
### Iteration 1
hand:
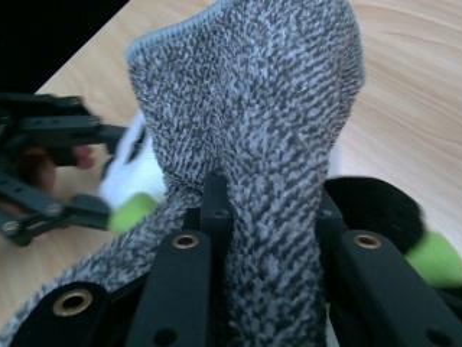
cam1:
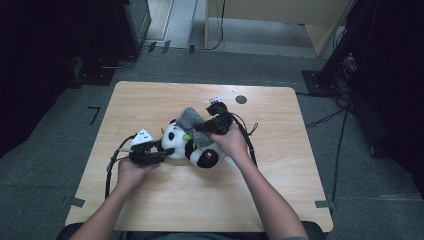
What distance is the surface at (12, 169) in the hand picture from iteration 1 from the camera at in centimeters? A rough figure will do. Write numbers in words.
nineteen centimetres

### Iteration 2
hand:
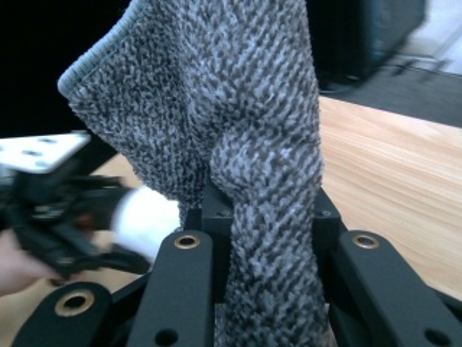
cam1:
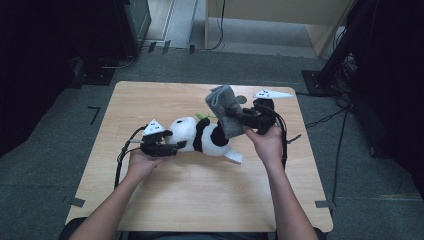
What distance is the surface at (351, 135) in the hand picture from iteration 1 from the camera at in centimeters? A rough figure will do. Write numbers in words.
twenty-two centimetres
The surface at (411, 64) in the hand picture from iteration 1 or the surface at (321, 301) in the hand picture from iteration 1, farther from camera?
the surface at (411, 64) in the hand picture from iteration 1
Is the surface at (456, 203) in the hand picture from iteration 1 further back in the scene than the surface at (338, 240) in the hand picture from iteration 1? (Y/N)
Y
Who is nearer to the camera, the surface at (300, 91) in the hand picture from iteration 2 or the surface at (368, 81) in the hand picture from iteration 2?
the surface at (300, 91) in the hand picture from iteration 2
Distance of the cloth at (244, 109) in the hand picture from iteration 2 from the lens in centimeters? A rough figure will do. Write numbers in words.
eight centimetres
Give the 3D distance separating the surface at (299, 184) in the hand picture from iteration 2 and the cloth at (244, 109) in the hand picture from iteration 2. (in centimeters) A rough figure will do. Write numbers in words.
two centimetres
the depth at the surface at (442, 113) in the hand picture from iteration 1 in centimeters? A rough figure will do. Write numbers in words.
twenty centimetres
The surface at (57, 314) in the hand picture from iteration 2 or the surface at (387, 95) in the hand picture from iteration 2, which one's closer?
the surface at (57, 314) in the hand picture from iteration 2
